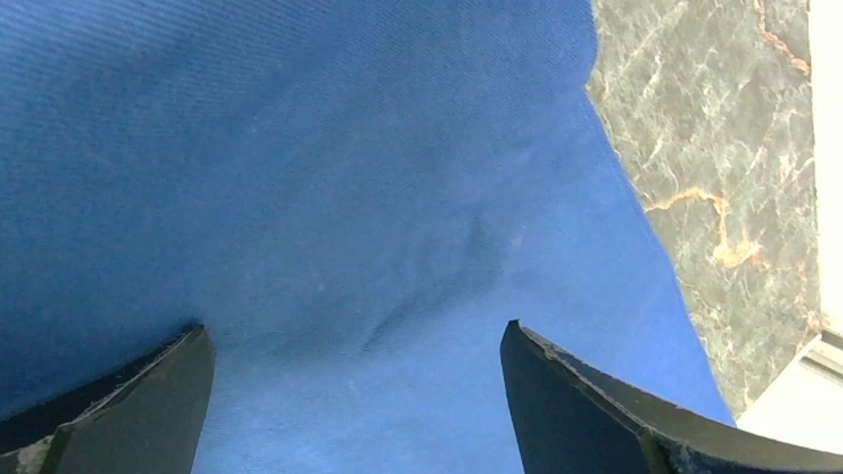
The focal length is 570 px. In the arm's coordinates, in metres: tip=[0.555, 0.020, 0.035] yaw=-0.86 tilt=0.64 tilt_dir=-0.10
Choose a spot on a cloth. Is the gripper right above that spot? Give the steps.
Cloth: at (267, 146)
Spot straight below the gripper: (321, 305)
Offset right in the picture ≈ -0.013 m
Offset up in the picture ≈ 0.047 m
Picture right, in the arm's axes = (cos(yaw), sin(yaw)) = (cos(-0.86), sin(-0.86)) = (0.652, -0.758)
Picture up, in the arm's axes = (-sin(yaw), cos(yaw)) = (0.758, 0.652)
Move = offset right × picture right + offset up × picture up = -0.013 × (0.652, -0.758) + 0.047 × (0.758, 0.652) = (0.027, 0.040) m
New position = tip + move = (0.555, 0.020) + (0.027, 0.040) = (0.582, 0.060) m
Distance to move = √(0.027² + 0.040²) = 0.048 m
Lined up (within 0.02 m)? 0.048 ≥ 0.02, so no
